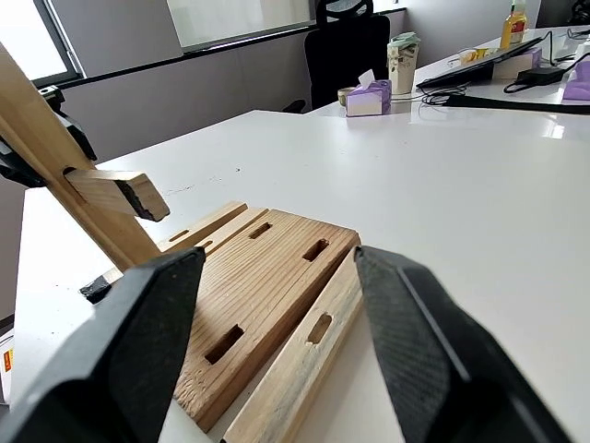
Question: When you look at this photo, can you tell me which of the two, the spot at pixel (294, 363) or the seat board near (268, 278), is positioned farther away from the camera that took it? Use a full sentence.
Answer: Of the two, the spot at pixel (294, 363) and the seat board near (268, 278), the farther is the seat board near (268, 278).

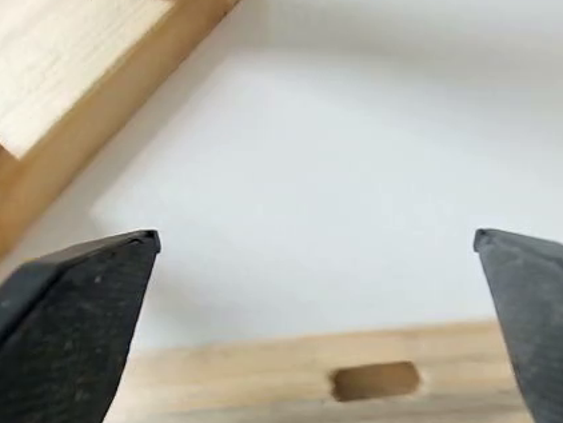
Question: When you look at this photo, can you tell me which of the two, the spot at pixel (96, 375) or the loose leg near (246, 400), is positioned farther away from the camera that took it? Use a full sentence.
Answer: Of the two, the spot at pixel (96, 375) and the loose leg near (246, 400), the farther is the loose leg near (246, 400).

